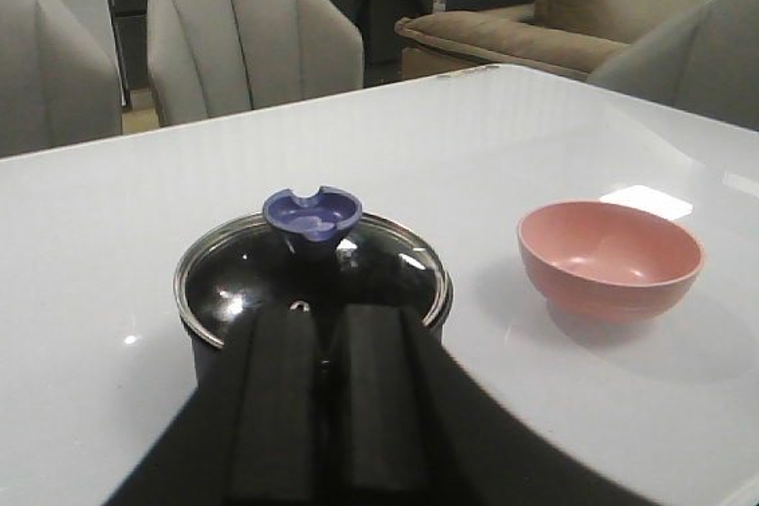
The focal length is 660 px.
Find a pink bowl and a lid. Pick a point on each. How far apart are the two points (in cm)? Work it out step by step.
Pink bowl: at (612, 262), depth ≈ 57.0 cm
Lid: at (242, 267), depth ≈ 42.8 cm
Offset in the image plane ≈ 30.1 cm
Depth offset = 57.0 − 42.8 = 14.2 cm
Total distance = √(offset in the image plane² + depth offset²) = √(30.1² + 14.2²) = 33.3 cm
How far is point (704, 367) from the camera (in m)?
0.468
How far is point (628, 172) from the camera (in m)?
0.771
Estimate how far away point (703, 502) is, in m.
0.366
